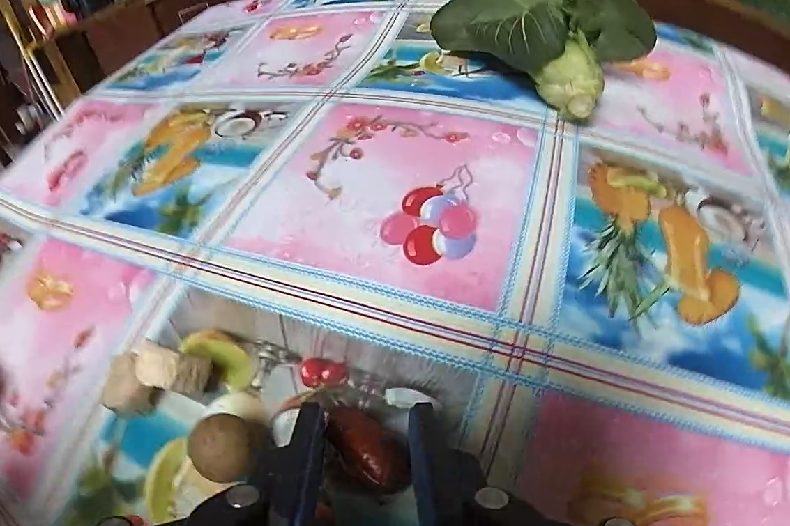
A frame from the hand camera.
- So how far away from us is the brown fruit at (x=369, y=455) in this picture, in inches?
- about 4.5 inches
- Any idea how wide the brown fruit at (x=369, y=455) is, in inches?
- about 0.7 inches
